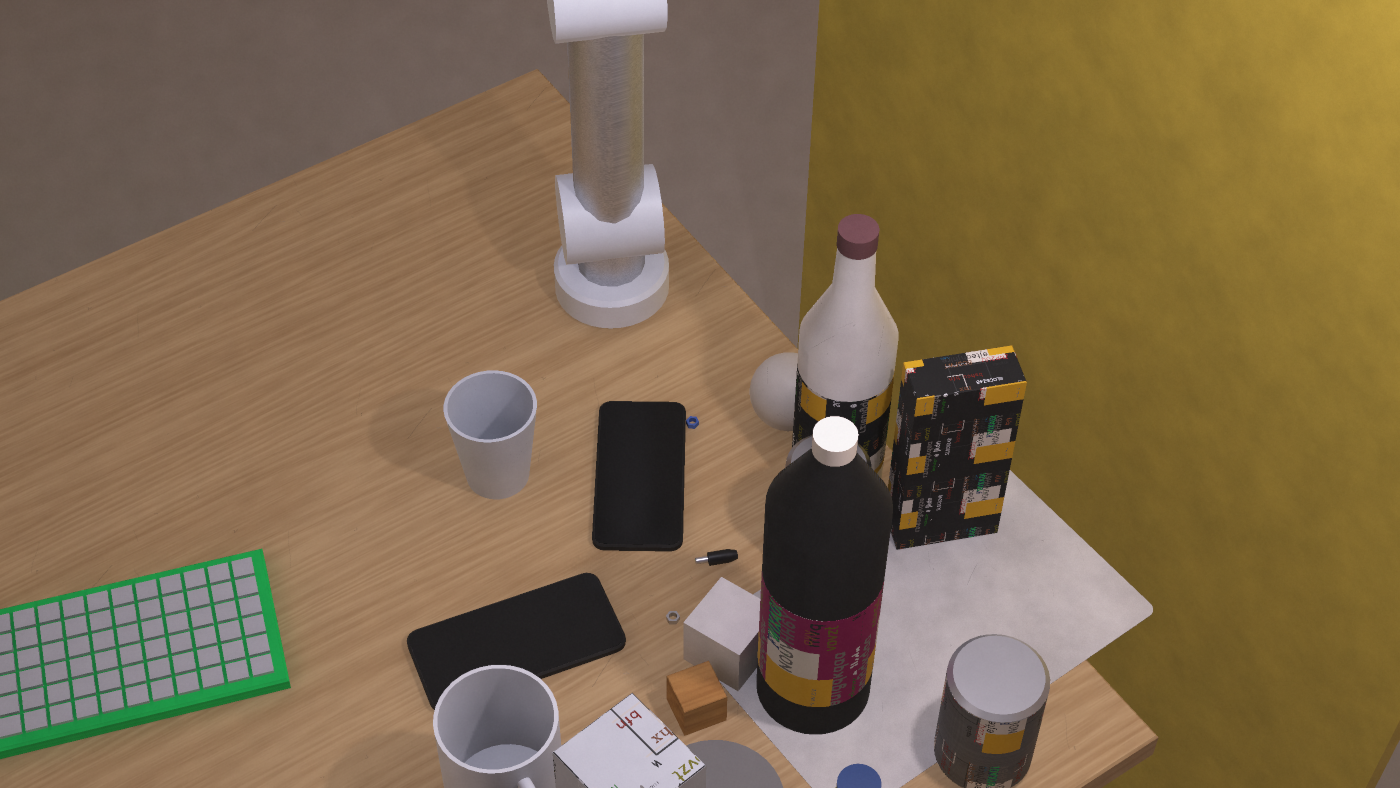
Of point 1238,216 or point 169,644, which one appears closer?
point 169,644

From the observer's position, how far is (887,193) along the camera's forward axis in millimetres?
2335

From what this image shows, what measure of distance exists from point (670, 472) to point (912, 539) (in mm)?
209

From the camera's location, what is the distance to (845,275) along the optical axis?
1.53m

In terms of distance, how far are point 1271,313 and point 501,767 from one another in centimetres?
78.9

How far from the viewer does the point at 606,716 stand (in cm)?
135.0

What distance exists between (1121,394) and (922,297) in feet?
1.10

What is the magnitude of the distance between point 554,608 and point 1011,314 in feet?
2.51

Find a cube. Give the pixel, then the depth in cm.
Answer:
(724,633), 158.7 cm

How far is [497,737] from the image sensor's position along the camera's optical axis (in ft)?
5.15

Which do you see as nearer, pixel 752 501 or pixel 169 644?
pixel 169 644

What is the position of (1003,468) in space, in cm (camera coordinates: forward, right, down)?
(164.3, 23.8, 5.9)

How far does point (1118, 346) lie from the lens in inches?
81.59

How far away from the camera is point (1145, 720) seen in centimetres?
236.1

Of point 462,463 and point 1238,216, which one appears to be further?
point 1238,216

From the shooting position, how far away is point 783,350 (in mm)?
1838

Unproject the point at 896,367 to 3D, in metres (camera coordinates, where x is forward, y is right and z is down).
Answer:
(2.502, 0.235, -0.032)

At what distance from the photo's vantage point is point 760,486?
174.2 centimetres
